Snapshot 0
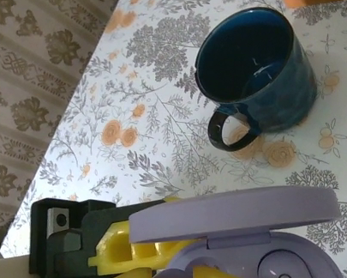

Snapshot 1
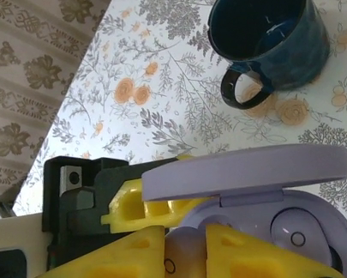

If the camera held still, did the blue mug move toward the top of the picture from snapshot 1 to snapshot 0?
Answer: No.
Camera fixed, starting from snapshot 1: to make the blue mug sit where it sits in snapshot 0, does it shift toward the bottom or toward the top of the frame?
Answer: Toward the bottom.
